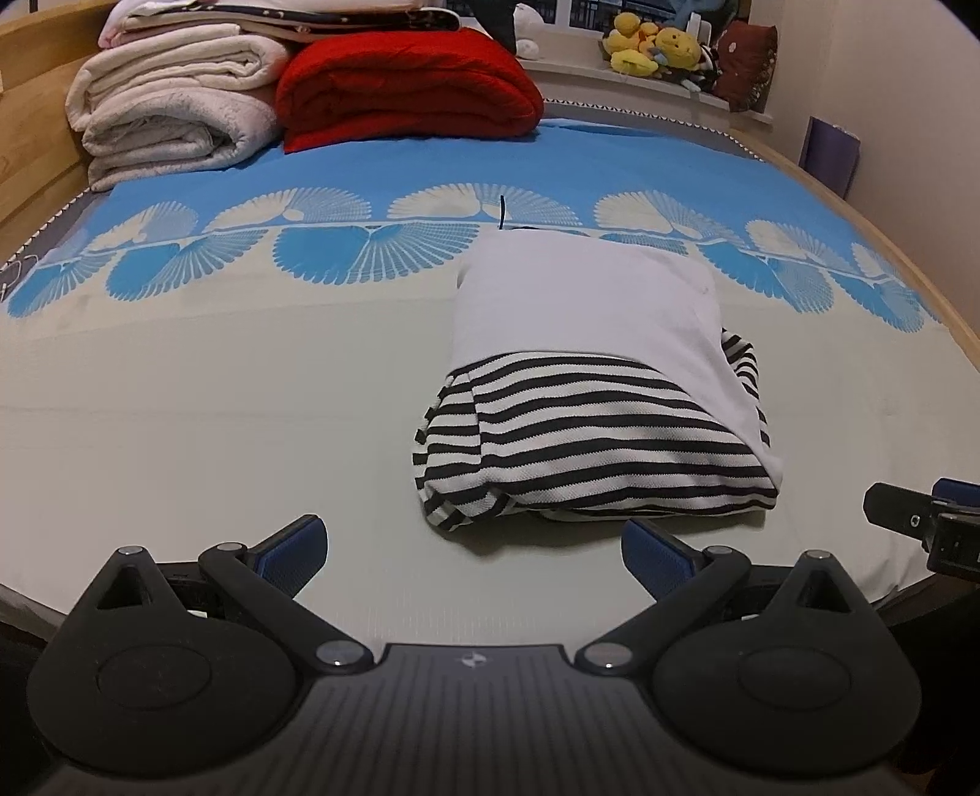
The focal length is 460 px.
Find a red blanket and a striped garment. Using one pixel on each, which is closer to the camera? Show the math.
Red blanket: pixel (355, 87), depth: about 74.0 cm
Striped garment: pixel (552, 435), depth: about 27.4 cm
Depths: 27.4 < 74.0
Closer: striped garment
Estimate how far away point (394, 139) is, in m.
0.865
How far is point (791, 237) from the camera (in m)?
0.717
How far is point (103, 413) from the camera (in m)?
0.360
